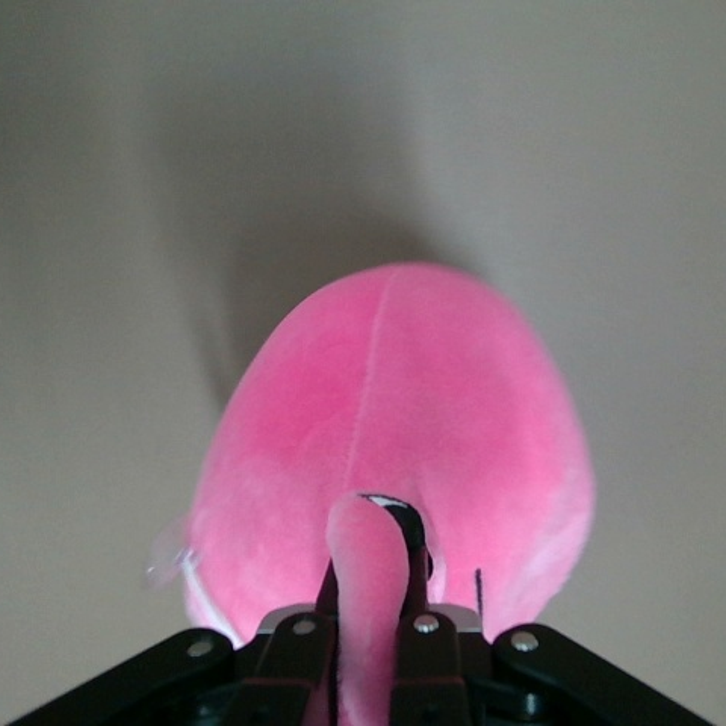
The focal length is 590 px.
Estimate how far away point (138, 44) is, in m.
0.30
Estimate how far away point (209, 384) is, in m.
0.33
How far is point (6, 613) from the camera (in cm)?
35.5
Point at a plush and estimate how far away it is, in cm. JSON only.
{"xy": [406, 386], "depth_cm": 19.0}
